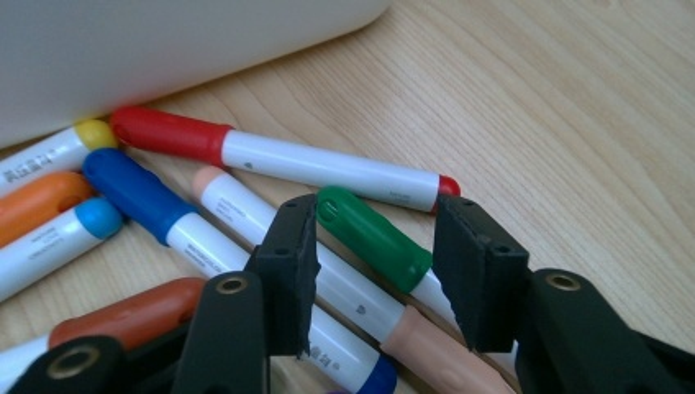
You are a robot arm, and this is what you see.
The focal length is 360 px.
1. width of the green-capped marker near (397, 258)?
Around 0.016 metres.
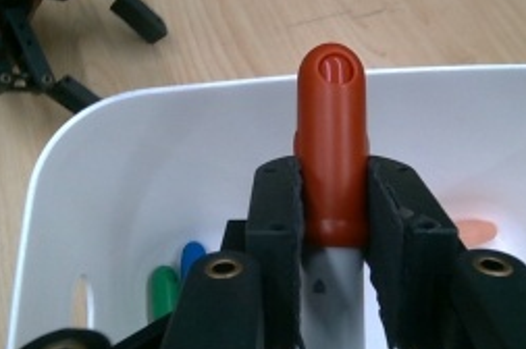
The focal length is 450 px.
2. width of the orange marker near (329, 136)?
Around 0.017 metres.
